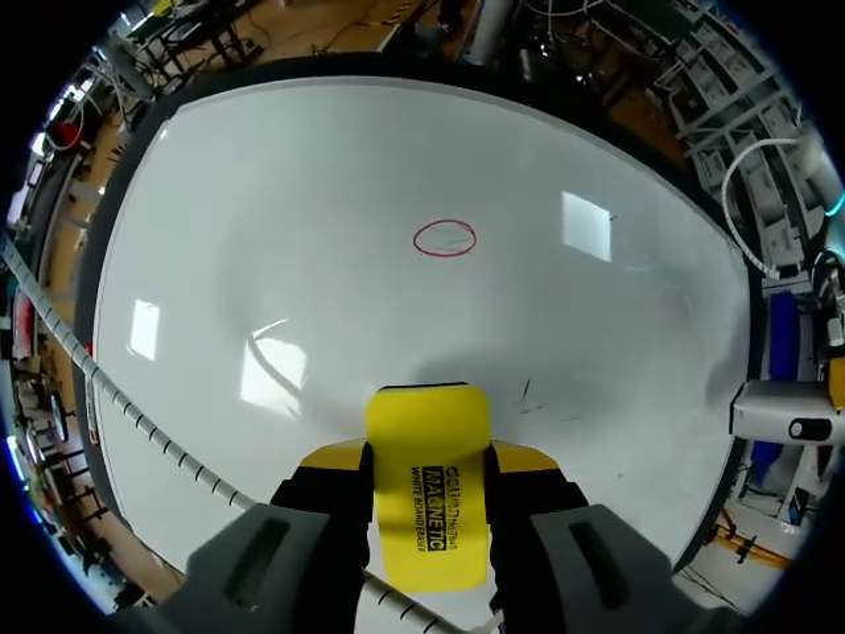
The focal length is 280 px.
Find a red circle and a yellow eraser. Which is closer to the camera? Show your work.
Red circle: at (456, 254), depth: about 17.2 cm
Yellow eraser: at (427, 432), depth: about 9.6 cm
Depths: 9.6 < 17.2
Closer to the camera: yellow eraser
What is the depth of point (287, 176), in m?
0.17
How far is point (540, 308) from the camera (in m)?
0.17
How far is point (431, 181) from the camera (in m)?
0.17
